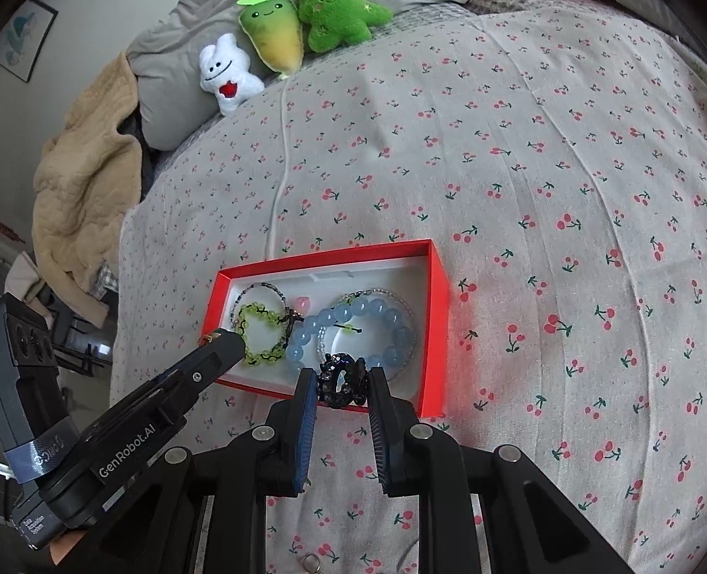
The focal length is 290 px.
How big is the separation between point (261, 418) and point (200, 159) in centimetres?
42.7

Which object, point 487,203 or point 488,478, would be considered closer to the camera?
point 488,478

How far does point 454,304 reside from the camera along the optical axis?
0.185 m

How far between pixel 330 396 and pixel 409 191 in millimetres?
174

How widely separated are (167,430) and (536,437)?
0.612 ft

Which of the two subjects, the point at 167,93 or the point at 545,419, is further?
the point at 167,93

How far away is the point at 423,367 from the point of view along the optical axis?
127mm

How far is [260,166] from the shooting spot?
0.354 metres

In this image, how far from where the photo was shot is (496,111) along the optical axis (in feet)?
0.731

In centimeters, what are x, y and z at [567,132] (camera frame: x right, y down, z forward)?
(19.1, -14.1, 18.0)

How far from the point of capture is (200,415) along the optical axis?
0.249 meters

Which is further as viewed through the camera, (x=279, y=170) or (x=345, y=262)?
(x=279, y=170)

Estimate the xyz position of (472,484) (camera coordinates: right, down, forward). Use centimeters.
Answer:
(3.3, 5.2, 6.0)

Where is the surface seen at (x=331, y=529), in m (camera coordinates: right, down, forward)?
(-0.014, 0.172, 0.155)

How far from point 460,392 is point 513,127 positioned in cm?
23.1

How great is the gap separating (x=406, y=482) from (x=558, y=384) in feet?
0.407

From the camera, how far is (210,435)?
0.767 ft

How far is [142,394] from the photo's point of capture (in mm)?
96

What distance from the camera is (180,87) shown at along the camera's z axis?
1.645ft

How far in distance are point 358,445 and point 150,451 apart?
0.437ft

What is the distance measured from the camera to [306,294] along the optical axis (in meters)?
0.200

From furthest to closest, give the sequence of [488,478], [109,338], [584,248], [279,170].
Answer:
[109,338] → [279,170] → [584,248] → [488,478]

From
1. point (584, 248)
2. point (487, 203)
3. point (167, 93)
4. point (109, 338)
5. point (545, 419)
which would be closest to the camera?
point (545, 419)
